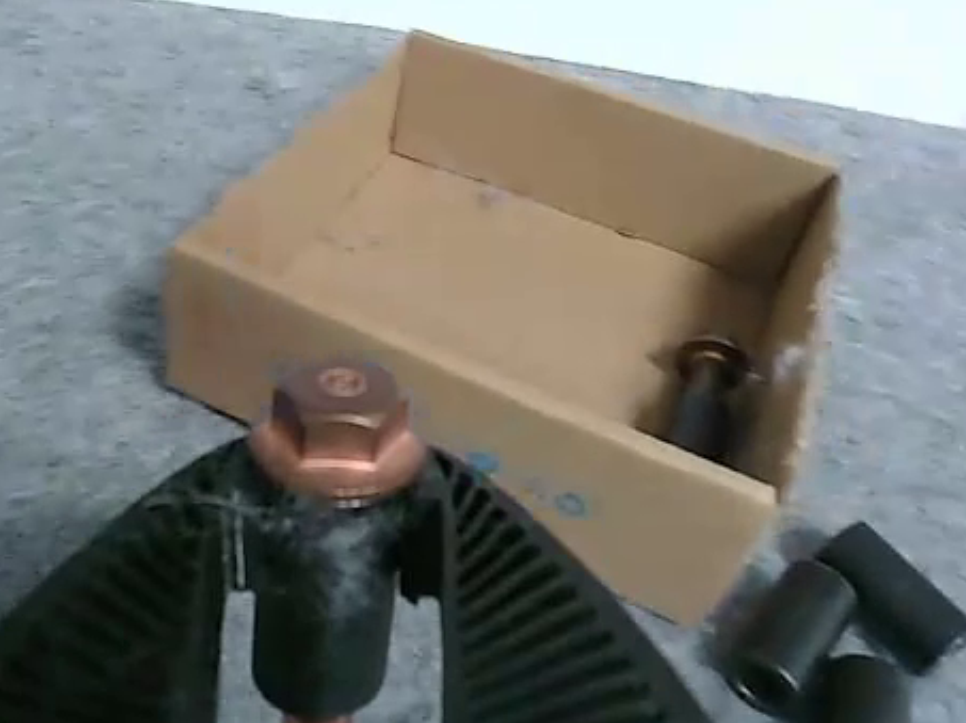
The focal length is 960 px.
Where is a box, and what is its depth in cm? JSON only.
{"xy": [493, 227], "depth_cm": 34.3}
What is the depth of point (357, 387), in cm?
11.3
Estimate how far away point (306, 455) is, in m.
0.109
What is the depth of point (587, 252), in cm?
33.7
